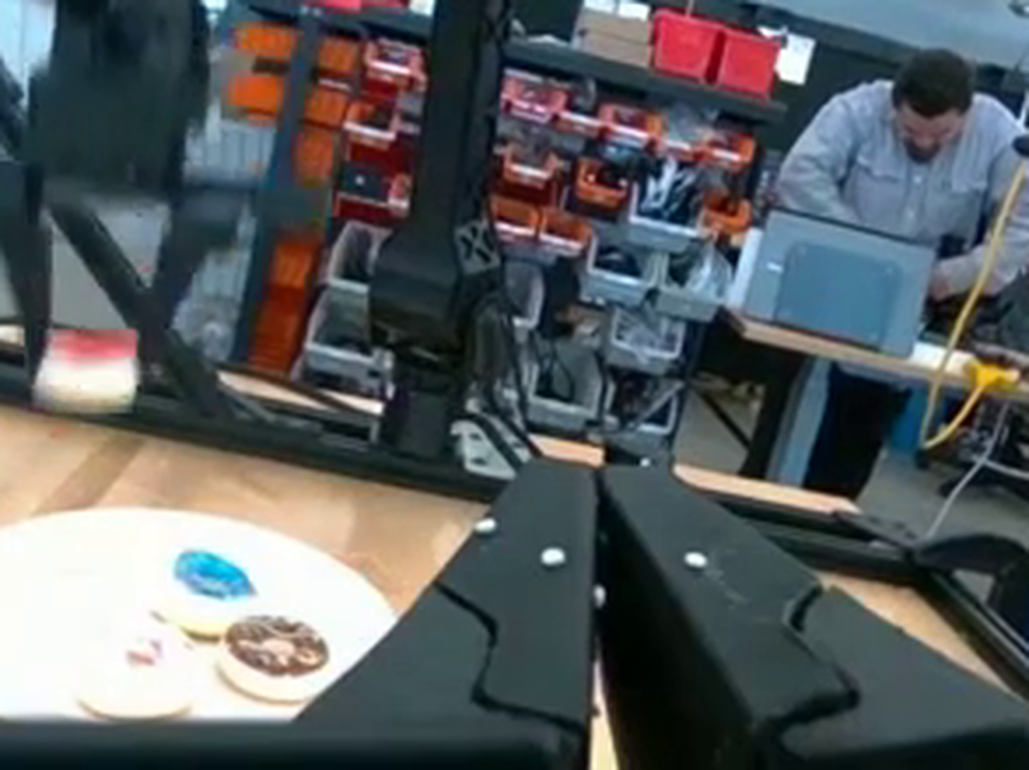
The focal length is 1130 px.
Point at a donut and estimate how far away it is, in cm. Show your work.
Position in the image: (274, 656)
Endpoints: (221, 647), (324, 668)
Span in the image = sqrt((324 - 221)**2 + (668 - 647)**2) = 105 px
True span ~ 4.4 cm
Depth = focal length * true span / span in the image = 1130 * 4.4 / 105 = 47.4 cm
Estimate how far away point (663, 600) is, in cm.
7.7
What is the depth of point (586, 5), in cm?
229.5
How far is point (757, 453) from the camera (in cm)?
250.1
